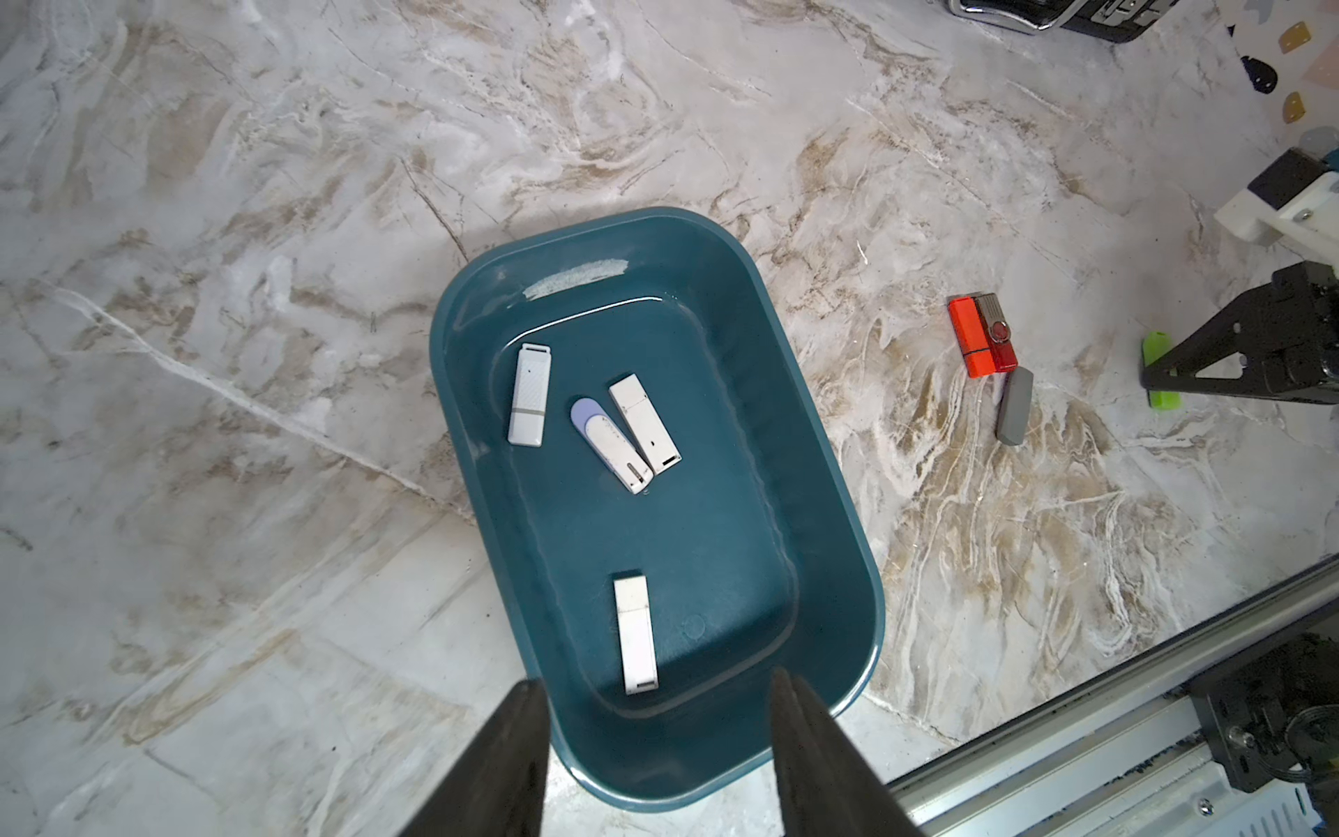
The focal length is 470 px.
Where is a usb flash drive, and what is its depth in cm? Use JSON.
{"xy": [630, 396], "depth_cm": 27.5}
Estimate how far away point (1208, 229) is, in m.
0.414
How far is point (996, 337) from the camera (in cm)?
33.5
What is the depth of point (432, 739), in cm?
23.5
